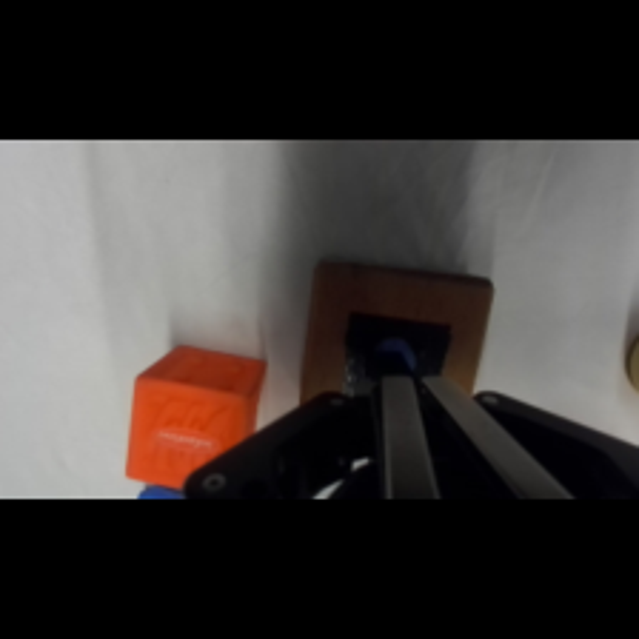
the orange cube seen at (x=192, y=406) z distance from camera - 168 millimetres
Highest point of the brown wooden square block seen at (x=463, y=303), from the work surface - 38 millimetres
